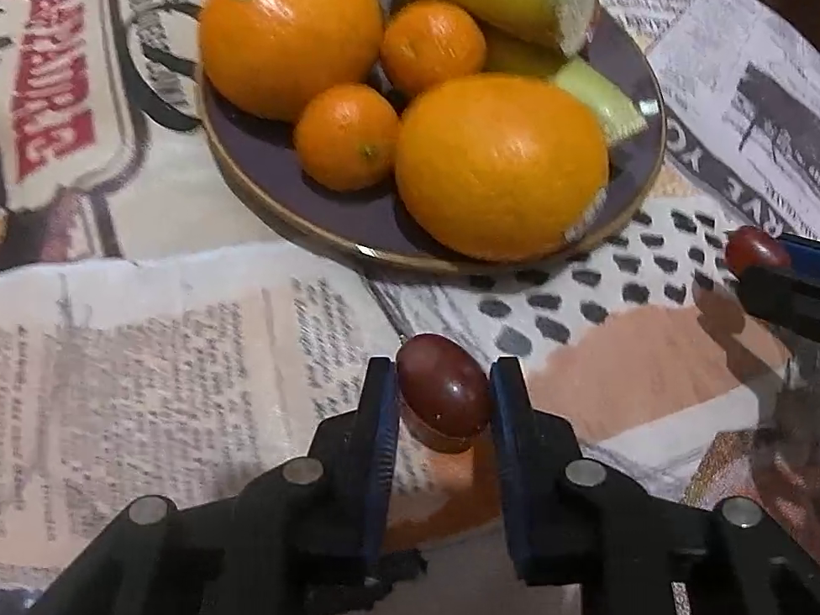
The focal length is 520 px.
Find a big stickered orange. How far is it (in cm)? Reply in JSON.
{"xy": [499, 161], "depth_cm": 12.8}
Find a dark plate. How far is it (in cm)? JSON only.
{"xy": [252, 149], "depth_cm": 15.8}
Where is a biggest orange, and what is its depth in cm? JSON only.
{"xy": [289, 21], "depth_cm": 14.0}
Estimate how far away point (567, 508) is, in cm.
7.2
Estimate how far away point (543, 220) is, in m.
0.131
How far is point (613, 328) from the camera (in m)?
0.160
